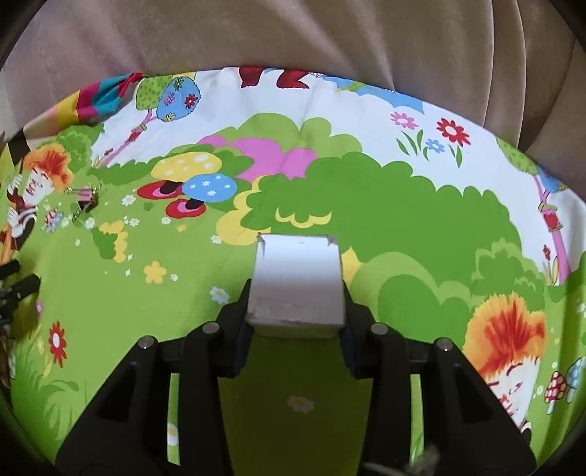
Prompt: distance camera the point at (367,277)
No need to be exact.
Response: ~5 inches

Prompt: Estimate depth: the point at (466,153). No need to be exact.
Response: ~7 inches

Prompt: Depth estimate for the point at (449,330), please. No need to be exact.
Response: ~4 inches

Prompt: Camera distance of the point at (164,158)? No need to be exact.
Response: ~9 inches

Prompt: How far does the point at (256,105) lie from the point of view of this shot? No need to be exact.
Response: ~9 inches

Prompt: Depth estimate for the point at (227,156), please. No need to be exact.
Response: ~8 inches

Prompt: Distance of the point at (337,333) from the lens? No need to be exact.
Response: ~3 inches

